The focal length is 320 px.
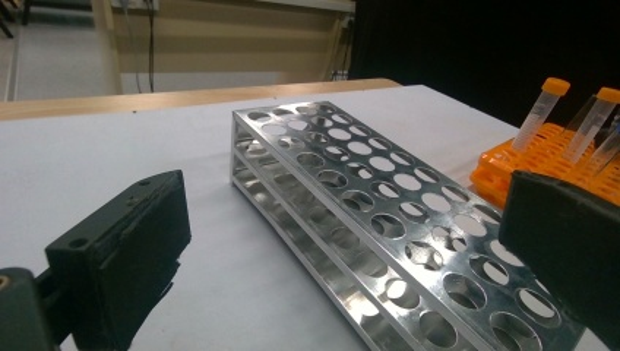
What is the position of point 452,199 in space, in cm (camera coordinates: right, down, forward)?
(9.2, 1.5, 20.4)

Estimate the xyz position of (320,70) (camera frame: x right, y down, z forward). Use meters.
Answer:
(0.070, -0.650, 1.971)

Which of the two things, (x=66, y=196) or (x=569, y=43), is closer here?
(x=66, y=196)

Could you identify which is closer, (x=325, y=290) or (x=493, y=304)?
(x=493, y=304)

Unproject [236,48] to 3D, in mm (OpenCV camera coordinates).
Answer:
(-370, -639, 1596)

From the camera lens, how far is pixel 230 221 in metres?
0.25

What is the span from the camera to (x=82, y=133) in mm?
322

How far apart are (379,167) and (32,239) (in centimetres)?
23.5

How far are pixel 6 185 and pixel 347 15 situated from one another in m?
1.84

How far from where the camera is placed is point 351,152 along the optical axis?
0.759 feet

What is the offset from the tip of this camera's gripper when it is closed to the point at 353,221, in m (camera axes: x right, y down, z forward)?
(0.013, 0.022, 0.056)

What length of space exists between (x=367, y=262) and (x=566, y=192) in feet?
0.37

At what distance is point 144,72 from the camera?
1.42 m

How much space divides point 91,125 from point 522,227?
0.39 m

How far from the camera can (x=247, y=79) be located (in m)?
2.25

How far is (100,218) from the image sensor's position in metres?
0.06

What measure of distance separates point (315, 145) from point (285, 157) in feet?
0.10

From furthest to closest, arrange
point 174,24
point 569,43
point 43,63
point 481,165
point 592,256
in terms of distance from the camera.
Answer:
point 43,63 → point 174,24 → point 569,43 → point 481,165 → point 592,256

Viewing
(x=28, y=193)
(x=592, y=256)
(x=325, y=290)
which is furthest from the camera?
(x=28, y=193)

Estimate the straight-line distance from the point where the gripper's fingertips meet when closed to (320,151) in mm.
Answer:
115

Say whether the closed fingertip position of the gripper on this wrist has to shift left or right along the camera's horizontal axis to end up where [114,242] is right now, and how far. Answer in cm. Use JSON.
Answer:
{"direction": "left", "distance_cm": 4.7}

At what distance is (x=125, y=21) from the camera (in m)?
1.27

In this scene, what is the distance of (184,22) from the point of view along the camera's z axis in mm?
1398

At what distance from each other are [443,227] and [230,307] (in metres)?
0.13

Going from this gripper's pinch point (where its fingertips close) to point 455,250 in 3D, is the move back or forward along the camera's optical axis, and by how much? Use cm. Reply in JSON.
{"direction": "forward", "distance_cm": 5.1}

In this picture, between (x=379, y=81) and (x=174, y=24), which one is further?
(x=174, y=24)

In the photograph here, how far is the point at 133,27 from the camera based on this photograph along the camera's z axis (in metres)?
1.30
